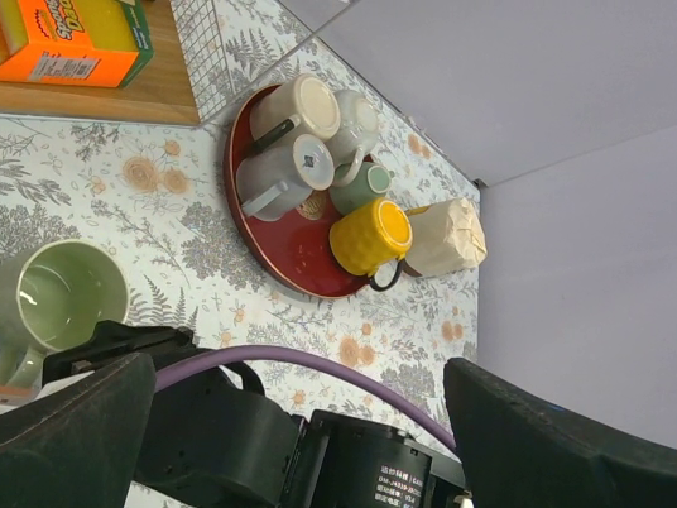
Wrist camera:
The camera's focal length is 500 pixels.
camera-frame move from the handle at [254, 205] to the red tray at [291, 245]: 4.0 cm right, 3.6 cm down and 8.6 cm forward
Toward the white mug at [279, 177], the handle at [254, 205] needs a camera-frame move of 2.9 cm right, 3.1 cm up and 0.4 cm back.
